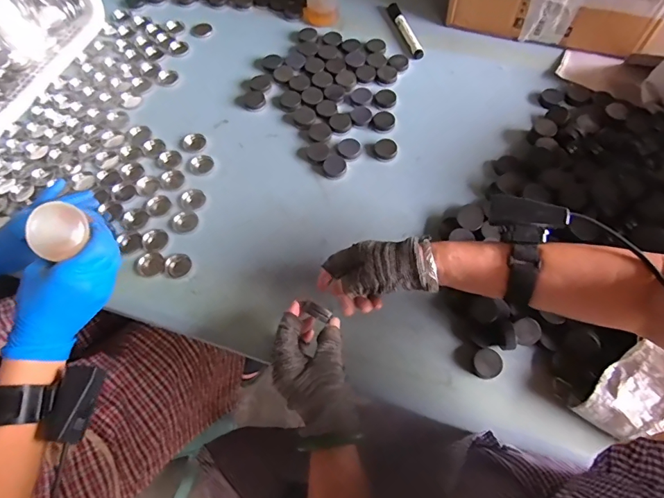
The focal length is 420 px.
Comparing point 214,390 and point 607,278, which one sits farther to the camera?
point 214,390

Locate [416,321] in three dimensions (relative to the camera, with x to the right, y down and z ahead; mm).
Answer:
(101, 87, 497)

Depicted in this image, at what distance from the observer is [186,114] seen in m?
0.662

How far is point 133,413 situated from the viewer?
55.5 centimetres

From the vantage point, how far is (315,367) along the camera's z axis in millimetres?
416

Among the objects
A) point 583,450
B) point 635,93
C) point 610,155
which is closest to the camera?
point 583,450

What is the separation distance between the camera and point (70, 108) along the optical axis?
66.2 cm

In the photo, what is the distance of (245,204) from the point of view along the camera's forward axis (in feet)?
1.917

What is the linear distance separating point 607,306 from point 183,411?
565 mm

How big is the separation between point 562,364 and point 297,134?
46.8 cm

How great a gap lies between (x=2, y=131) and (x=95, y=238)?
0.387m

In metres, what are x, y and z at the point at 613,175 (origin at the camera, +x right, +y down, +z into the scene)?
(0.365, -0.095, 0.539)

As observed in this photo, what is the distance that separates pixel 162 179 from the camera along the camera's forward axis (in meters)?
0.599

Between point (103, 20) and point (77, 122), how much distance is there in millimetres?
232

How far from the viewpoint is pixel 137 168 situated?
61.1cm

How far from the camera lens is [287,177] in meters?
0.604

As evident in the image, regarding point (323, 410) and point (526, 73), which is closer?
point (323, 410)

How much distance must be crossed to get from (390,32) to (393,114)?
20.0 cm

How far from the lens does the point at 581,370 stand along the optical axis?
1.490 ft

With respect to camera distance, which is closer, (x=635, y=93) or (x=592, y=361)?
(x=592, y=361)

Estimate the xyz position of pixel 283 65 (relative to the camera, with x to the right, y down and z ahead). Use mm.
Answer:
(-80, -303, 687)

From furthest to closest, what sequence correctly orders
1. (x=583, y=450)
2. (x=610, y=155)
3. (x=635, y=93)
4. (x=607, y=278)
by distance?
(x=635, y=93)
(x=610, y=155)
(x=583, y=450)
(x=607, y=278)

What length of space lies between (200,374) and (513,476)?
458 mm
